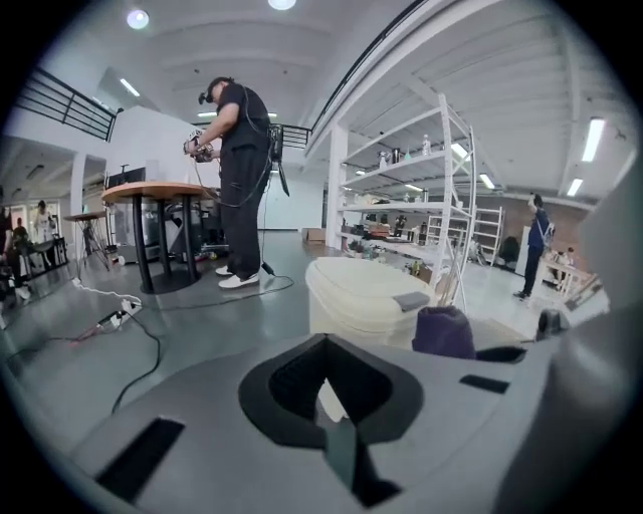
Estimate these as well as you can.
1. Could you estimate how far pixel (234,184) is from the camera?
The depth is 82.4 centimeters.
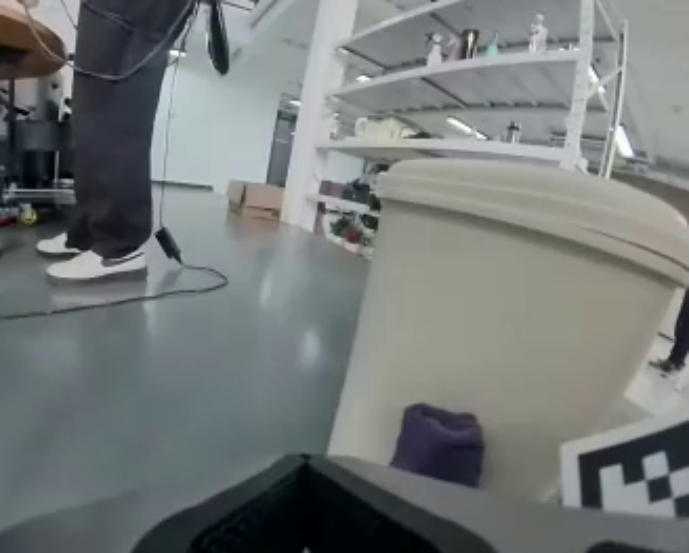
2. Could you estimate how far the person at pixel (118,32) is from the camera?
The depth is 57.6 centimeters.
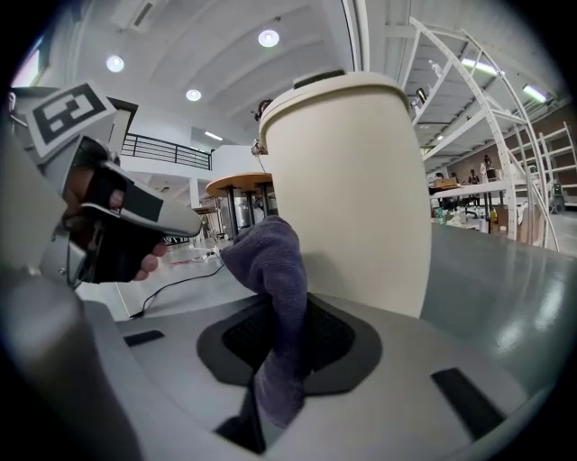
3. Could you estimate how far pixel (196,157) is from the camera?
The depth is 457.2 centimeters.
